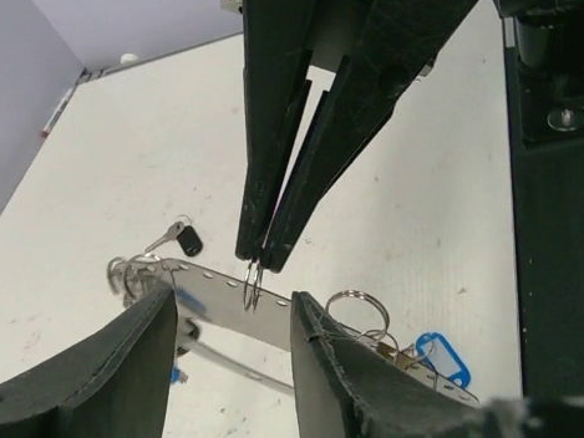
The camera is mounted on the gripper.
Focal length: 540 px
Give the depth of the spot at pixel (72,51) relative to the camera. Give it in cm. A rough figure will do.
Close to 100 centimetres.
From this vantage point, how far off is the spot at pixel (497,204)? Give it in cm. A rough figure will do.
Looks like 46 centimetres.
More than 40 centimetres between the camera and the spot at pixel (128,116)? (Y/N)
Y
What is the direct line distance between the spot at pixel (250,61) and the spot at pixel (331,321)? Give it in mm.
~74 millimetres
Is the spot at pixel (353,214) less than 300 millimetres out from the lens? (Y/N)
N
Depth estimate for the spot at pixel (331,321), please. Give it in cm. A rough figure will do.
Roughly 12 centimetres from the viewpoint.
